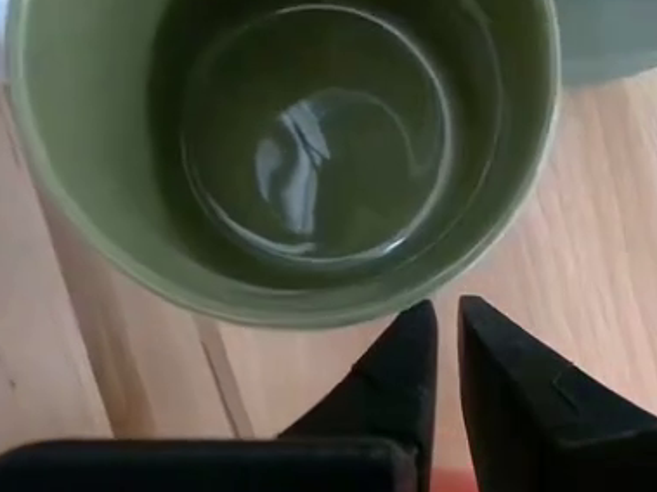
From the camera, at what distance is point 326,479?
0.119 feet

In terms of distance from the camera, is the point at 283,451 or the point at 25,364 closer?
the point at 283,451

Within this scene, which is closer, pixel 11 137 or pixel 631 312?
pixel 631 312

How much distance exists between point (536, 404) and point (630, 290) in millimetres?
145

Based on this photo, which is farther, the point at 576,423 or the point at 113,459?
the point at 576,423

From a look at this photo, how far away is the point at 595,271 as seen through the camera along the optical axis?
0.608ft

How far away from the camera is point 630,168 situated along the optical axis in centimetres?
18.7

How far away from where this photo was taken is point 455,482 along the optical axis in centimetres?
18.7

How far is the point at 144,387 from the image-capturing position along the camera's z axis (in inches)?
9.25

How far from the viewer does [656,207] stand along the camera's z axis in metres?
0.18

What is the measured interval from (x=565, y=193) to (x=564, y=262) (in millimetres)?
24

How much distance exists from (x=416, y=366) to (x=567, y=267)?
5.13 inches

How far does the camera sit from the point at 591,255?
18.6cm

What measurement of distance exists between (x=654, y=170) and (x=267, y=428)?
17.5cm

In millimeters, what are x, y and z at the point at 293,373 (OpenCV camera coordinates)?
(-12, 46, 208)

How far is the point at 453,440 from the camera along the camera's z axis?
188mm

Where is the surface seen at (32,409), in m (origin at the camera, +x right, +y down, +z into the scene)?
(-0.115, 0.064, 0.237)

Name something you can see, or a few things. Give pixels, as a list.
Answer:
- green mug [290, 110]
